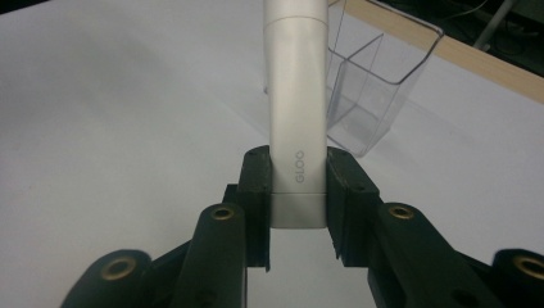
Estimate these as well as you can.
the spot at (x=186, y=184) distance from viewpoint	0.231 meters
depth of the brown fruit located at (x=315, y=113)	brown fruit not found
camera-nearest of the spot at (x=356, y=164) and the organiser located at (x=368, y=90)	the spot at (x=356, y=164)
